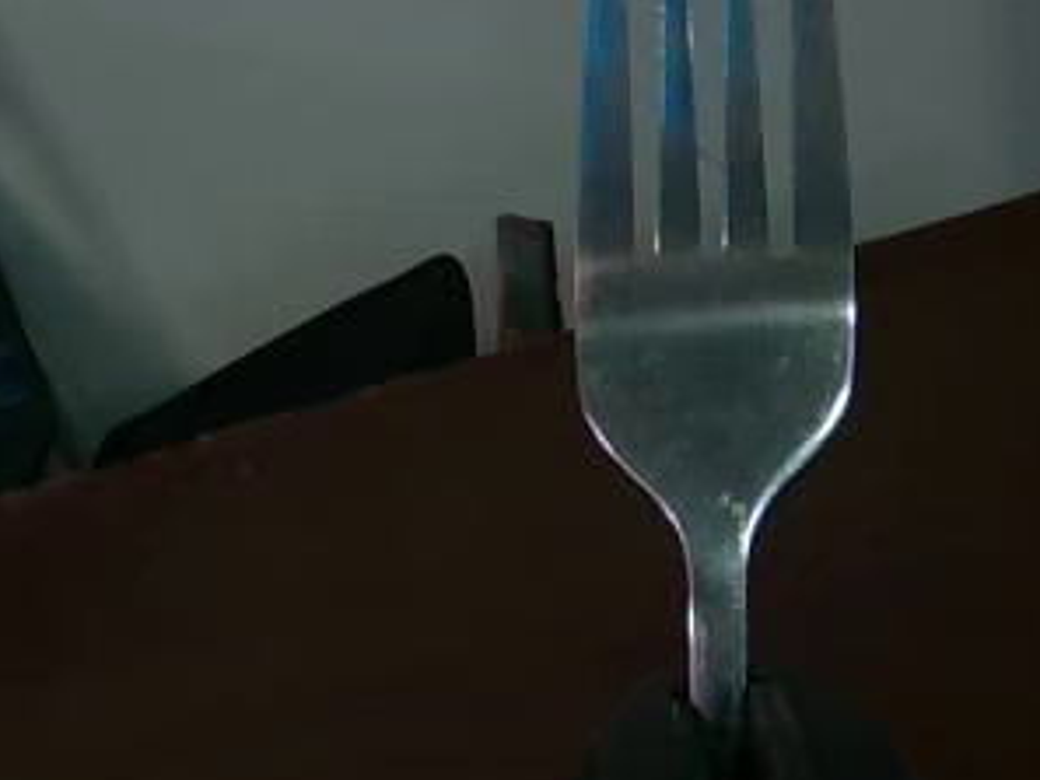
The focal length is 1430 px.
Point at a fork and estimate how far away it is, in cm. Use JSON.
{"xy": [712, 351], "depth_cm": 11.3}
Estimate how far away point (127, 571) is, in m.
0.418
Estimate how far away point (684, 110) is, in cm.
13.8
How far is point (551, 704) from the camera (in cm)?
31.9
